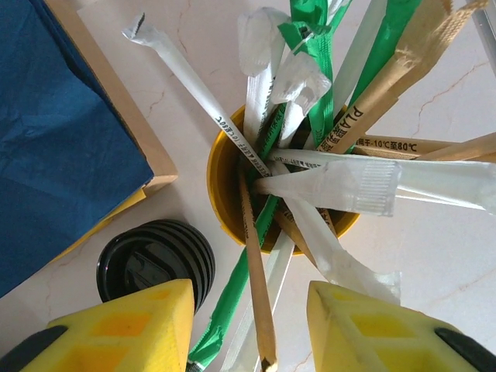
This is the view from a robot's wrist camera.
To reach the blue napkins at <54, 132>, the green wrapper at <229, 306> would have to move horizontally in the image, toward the left.
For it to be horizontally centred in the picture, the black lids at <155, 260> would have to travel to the right.
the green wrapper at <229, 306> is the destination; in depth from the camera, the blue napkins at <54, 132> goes closer
